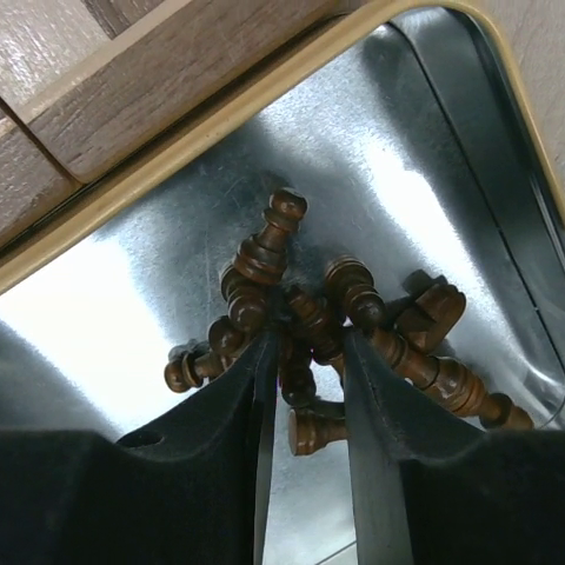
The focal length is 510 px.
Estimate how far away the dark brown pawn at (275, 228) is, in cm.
14.6
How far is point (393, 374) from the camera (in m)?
0.11
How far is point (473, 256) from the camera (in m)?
0.18
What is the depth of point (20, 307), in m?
0.16
